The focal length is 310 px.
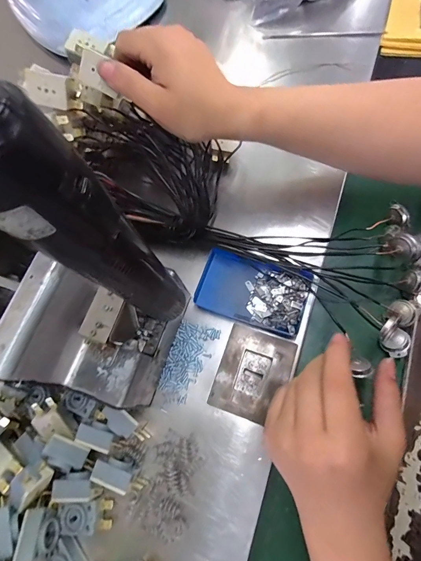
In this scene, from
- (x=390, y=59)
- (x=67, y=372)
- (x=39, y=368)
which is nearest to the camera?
(x=39, y=368)

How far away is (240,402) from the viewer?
11.30 inches

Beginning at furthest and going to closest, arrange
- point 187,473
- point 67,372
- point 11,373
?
point 187,473, point 67,372, point 11,373

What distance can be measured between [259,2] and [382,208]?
14.58 inches

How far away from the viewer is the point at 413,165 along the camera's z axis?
1.003 ft

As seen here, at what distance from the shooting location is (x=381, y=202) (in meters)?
0.39

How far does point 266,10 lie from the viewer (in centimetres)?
48.0

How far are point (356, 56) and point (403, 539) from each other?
0.59 metres

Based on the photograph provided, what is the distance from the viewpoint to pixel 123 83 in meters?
0.26

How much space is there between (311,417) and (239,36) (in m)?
0.55

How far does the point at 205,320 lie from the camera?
0.35 meters

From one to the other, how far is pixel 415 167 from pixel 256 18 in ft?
1.22

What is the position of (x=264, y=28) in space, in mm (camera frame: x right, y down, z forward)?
(85, -391, 487)

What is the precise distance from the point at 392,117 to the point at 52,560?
1.633 ft

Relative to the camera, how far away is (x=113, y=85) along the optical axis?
0.27 m

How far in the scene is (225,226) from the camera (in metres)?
0.47

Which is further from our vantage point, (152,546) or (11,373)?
(152,546)

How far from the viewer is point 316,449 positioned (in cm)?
20.0

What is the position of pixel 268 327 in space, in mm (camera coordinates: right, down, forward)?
(60, 48, 321)

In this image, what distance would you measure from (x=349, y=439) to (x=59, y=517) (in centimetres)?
26.5

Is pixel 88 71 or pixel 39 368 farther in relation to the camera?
pixel 88 71

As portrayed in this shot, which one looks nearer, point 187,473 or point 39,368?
point 39,368

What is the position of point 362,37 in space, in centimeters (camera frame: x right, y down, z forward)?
(21.8, -34.8, 44.8)
